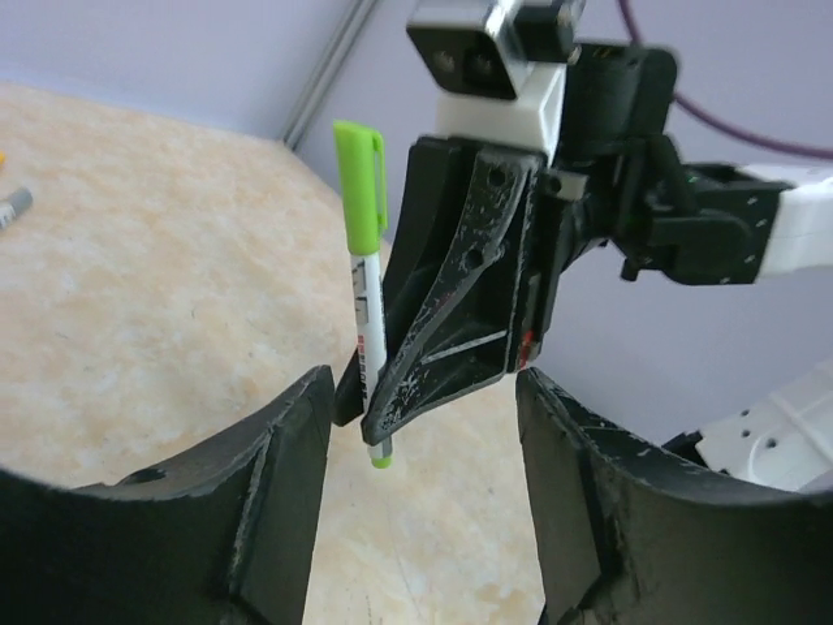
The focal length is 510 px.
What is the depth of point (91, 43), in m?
0.574
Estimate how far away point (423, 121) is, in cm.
81.0
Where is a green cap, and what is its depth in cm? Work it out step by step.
Location: (359, 143)
Edge pixels: (357, 124), (373, 253)
Apparent size = √((373 − 357)² + (253 − 124)²) = 130 px
Actual size ≈ 4.0 cm
Depth = focal length × actual size ÷ apparent size = 510 × 4.0 ÷ 130 = 15.7 cm
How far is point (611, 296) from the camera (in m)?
0.730
